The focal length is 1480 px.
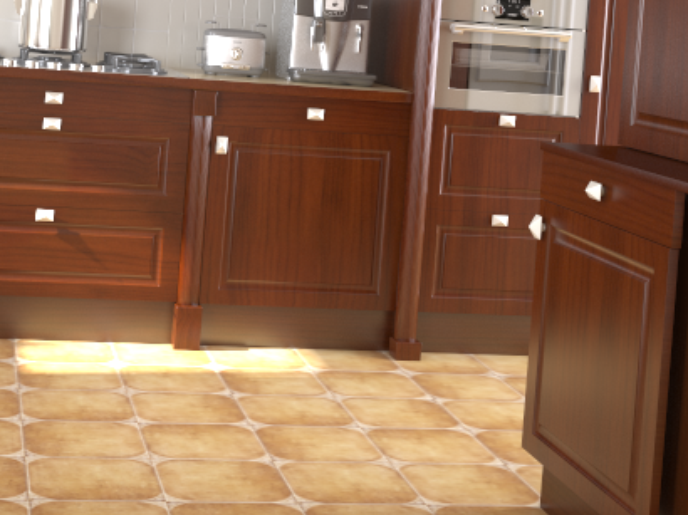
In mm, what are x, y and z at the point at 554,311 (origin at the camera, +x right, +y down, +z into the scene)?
(438, 107, 3193)

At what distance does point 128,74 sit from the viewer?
4.33 metres

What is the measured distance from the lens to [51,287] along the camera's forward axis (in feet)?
14.5

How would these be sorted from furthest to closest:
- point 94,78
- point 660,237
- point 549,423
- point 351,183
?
point 351,183 > point 94,78 > point 549,423 > point 660,237

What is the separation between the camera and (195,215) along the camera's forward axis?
4468 mm

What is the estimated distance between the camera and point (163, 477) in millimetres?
3353

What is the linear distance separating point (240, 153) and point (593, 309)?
1.74 meters

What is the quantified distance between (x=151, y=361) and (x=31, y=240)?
51cm

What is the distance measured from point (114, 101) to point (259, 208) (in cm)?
55

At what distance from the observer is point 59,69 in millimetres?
4288

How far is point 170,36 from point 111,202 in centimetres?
79

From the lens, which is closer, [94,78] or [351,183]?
[94,78]

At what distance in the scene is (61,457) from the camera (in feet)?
11.2

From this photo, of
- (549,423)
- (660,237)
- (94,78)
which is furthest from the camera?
(94,78)

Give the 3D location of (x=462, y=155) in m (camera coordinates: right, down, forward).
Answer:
(0.37, -0.32, 4.67)

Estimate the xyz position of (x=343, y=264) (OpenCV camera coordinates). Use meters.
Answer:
(0.00, 0.02, 4.64)

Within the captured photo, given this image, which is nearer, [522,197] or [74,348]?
[74,348]

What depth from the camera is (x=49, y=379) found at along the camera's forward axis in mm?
4052

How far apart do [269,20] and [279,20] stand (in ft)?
0.12

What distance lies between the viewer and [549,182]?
127 inches

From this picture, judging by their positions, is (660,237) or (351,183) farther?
(351,183)

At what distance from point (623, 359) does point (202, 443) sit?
1165 millimetres

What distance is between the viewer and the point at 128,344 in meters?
4.52
